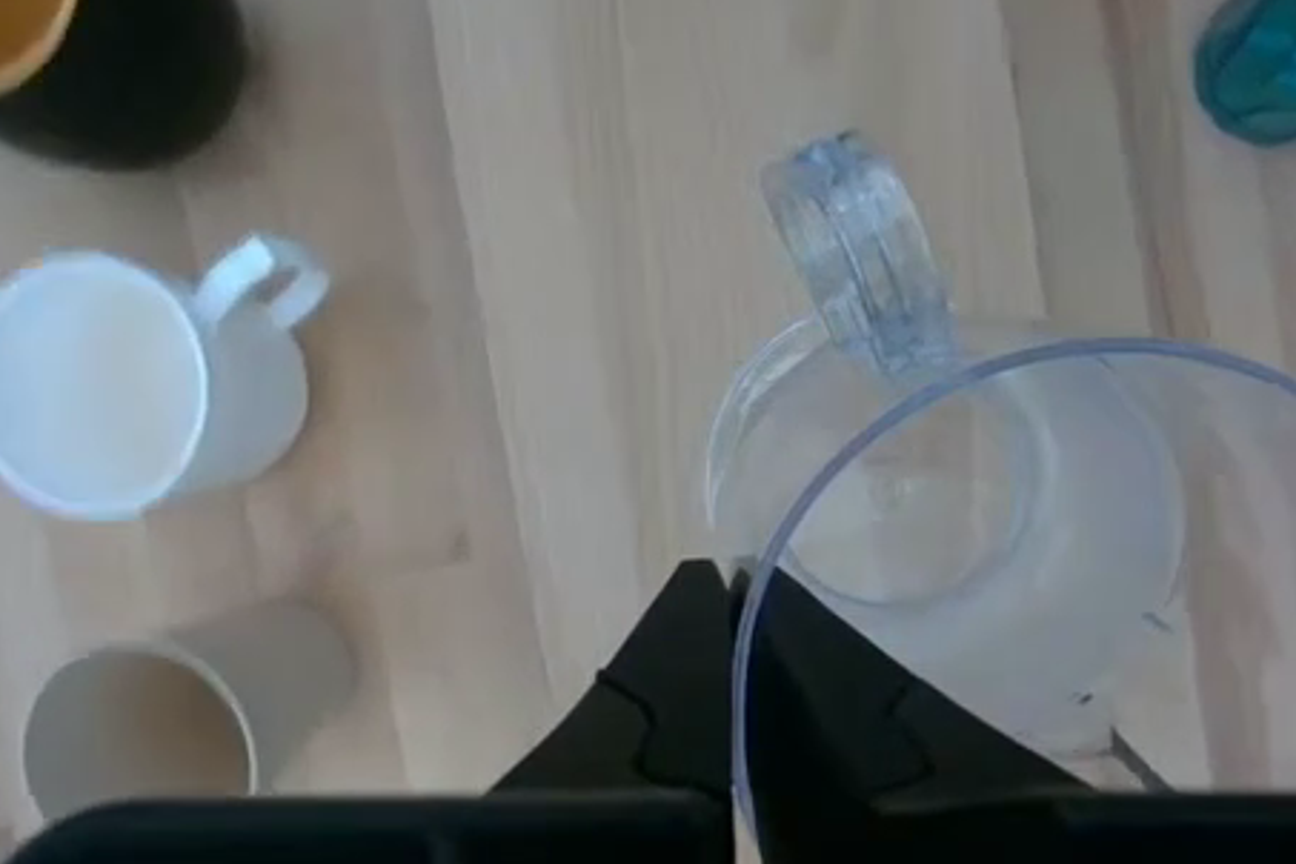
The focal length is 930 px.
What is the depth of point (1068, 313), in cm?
36.5
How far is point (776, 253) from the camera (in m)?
0.33
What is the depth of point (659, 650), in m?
0.08
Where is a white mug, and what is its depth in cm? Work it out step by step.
Location: (133, 370)
Edges: (142, 268), (162, 499)
Size in pixels = sqrt((162 - 142)^2 + (499 - 268)^2) = 232 px
True size ≈ 7.7 cm
Depth = focal length * true size / size in pixels = 930 * 7.7 / 232 = 30.9 cm
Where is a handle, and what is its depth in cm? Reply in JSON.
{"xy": [267, 256], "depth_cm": 31.3}
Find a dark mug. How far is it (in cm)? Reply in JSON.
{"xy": [55, 27], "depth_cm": 28.3}
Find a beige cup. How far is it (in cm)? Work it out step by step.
Location: (170, 716)
Edges: (25, 752), (354, 679)
Size in pixels = sqrt((354 - 25)^2 + (752 - 679)^2) = 337 px
True size ≈ 11.9 cm
Depth = focal length * true size / size in pixels = 930 * 11.9 / 337 = 32.8 cm
